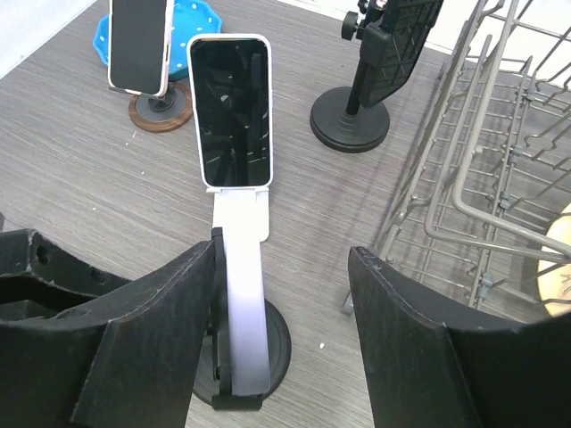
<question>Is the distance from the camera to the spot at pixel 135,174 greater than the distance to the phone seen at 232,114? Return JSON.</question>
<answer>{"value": true}</answer>
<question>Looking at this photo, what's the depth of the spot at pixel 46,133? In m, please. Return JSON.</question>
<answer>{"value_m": 0.477}</answer>
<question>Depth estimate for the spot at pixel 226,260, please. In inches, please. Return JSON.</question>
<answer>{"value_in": 6.1}</answer>
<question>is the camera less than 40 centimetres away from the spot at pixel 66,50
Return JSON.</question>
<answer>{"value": false}</answer>
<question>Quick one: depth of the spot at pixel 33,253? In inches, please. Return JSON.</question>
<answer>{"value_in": 5.3}</answer>
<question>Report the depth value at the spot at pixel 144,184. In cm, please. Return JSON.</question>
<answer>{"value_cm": 44.3}</answer>
